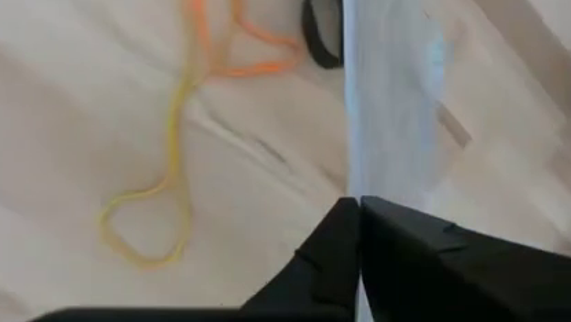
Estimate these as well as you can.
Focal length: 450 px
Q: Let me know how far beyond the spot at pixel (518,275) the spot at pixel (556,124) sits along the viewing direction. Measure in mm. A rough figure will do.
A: It's 223 mm farther away.
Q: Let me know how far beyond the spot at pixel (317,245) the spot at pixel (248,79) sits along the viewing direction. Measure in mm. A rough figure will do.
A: It's 153 mm farther away.
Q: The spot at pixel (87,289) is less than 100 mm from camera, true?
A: No
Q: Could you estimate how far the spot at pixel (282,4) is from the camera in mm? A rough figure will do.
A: Roughly 229 mm.
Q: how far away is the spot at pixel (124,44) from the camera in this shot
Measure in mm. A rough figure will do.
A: The camera is 215 mm from the spot at pixel (124,44).
